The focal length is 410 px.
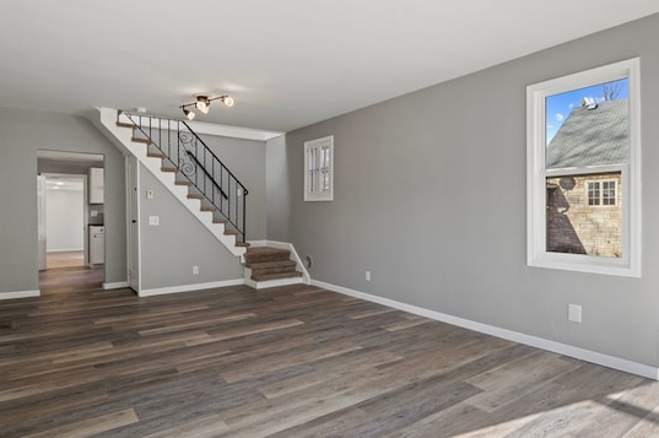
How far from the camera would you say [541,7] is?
9.94 ft

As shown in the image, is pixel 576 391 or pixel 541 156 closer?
pixel 576 391

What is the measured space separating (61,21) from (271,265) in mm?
4714

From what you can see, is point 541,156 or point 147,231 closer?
point 541,156

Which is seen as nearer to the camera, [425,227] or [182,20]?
[182,20]

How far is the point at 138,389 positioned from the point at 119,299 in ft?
11.0

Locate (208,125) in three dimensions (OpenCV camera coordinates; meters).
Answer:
(-2.19, -1.67, 7.31)

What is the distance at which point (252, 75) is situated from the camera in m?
4.42

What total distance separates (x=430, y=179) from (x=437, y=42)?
5.58 feet

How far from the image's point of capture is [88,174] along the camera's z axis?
9306 millimetres

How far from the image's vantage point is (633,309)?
3268 mm

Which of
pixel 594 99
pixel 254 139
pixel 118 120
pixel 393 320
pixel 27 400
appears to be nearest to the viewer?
pixel 27 400

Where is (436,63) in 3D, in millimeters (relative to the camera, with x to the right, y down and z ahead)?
(1056, -1547, 4118)

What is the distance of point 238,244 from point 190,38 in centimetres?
414

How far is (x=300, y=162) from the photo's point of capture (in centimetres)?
726

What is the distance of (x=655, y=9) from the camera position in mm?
3082

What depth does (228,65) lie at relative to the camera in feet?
13.5

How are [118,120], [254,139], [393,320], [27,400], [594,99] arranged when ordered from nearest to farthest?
[27,400]
[594,99]
[393,320]
[118,120]
[254,139]

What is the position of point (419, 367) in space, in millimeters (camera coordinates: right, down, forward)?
(732, 1220, 3389)

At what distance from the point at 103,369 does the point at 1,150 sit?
174 inches

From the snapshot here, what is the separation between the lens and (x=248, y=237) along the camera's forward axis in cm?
835

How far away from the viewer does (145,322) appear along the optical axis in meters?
4.71

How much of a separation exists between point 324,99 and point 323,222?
2098mm
